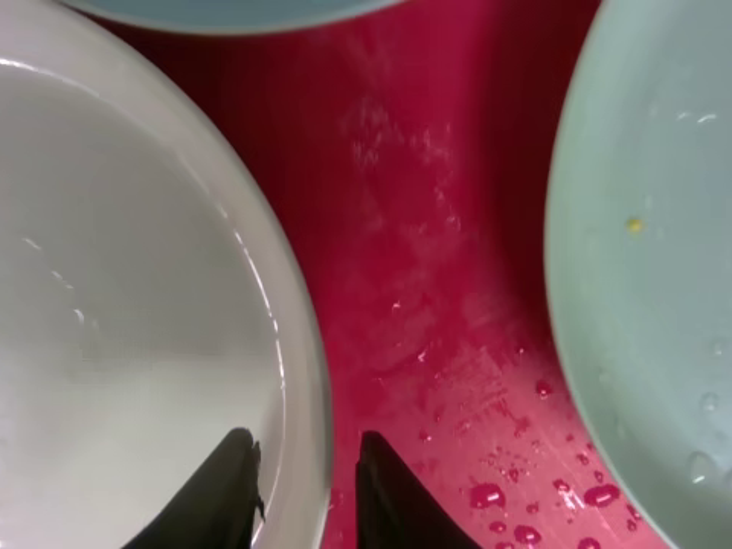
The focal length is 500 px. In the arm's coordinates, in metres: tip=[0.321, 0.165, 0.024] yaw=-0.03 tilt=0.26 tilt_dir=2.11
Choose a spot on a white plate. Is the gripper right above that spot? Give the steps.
White plate: at (674, 157)
Going straight down, the gripper lands at: (317, 395)
Gap right in the picture: about 0.071 m
Gap up in the picture: about 0.056 m
Picture right, in the arm's axes = (cos(yaw), sin(yaw)) = (cos(-0.03), sin(-0.03)) = (1.000, -0.030)
Picture up, in the arm's axes = (-sin(yaw), cos(yaw)) = (0.030, 1.000)
Move = gap right * picture right + gap up * picture up = 0.071 * (1.000, -0.030) + 0.056 * (0.030, 1.000) = (0.073, 0.054) m
Target = tip + move = (0.321, 0.165) + (0.073, 0.054) = (0.394, 0.219) m
Length of the move = sqrt(0.073^2 + 0.054^2) = 0.091 m
Lined up (within 0.02 m)? 0.091 >= 0.02, so no
